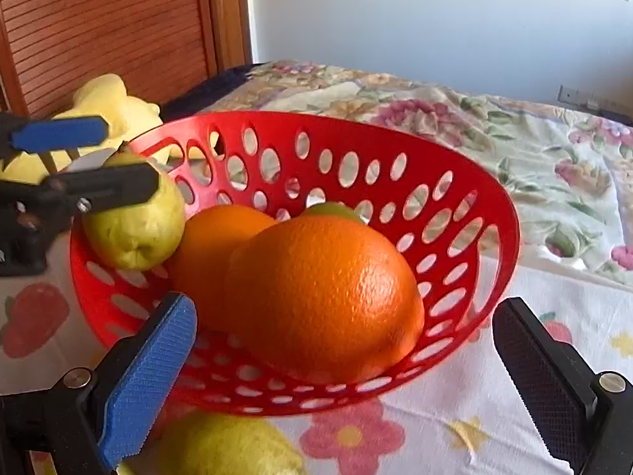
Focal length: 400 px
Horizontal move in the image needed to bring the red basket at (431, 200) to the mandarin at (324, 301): left.
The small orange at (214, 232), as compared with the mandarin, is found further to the left in the image.
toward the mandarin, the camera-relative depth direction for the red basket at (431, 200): closer
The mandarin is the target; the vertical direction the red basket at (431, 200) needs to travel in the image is down.
